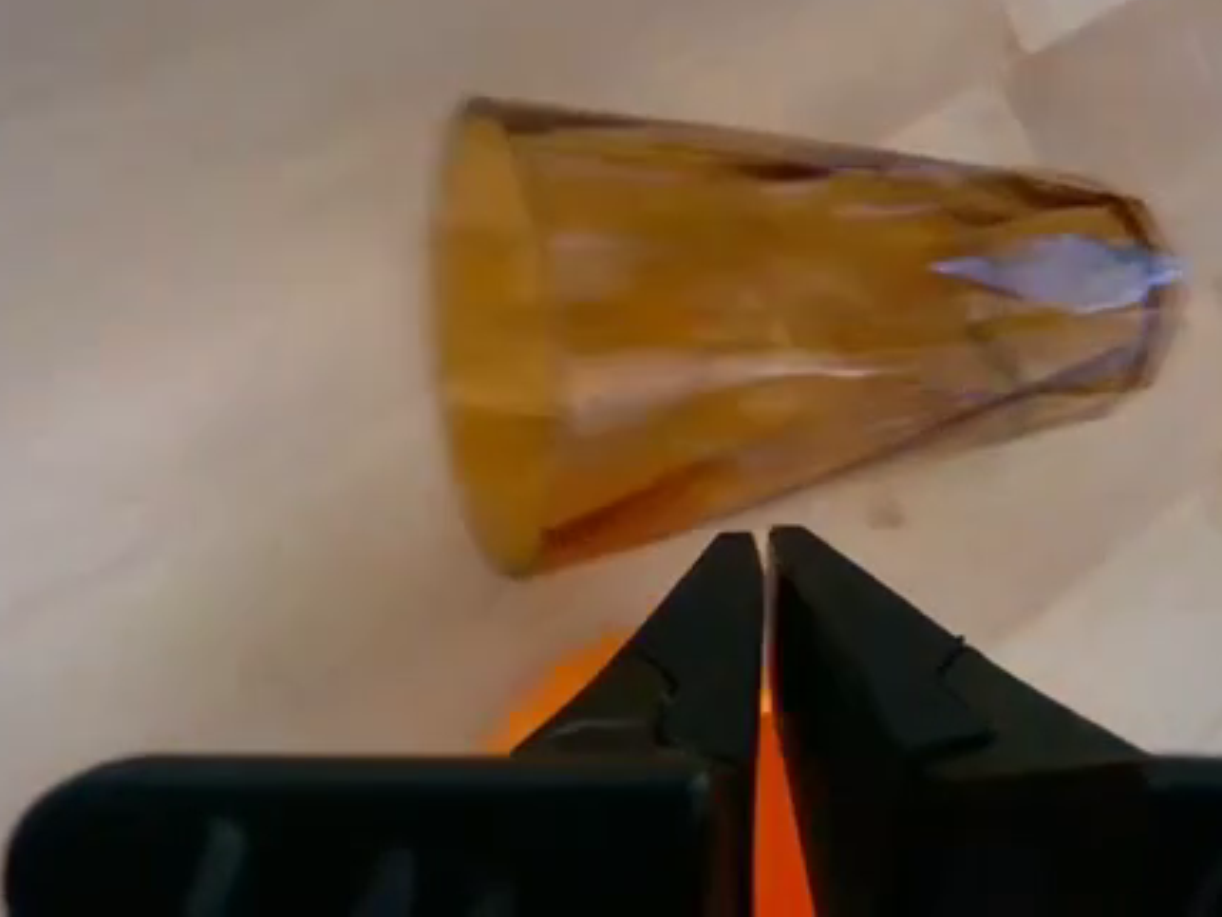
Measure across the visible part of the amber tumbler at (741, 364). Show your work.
Actual size ≈ 15.6 cm
Endpoints: (437, 328), (1104, 407)
Size in the image = √((1104 - 437)² + (407 - 328)²) = 672 px
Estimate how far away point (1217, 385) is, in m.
0.29
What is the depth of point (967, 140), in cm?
26.6
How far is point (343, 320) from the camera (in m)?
0.21
